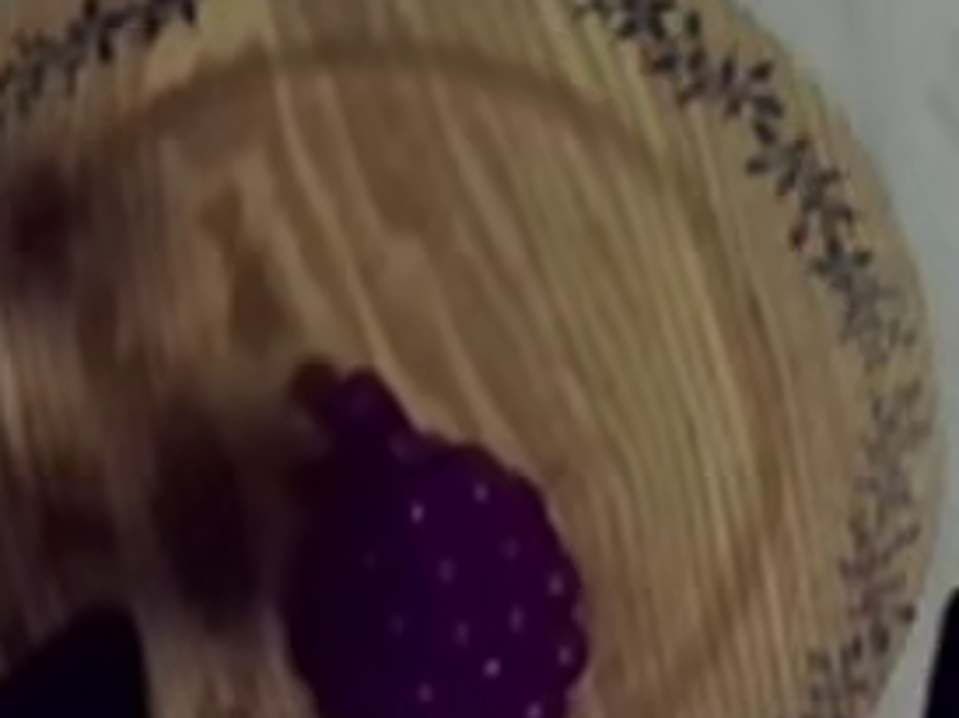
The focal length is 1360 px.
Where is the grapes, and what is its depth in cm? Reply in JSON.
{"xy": [442, 653], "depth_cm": 36.1}
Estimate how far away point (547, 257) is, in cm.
41.5
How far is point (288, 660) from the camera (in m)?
0.387
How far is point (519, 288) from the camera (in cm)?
41.3
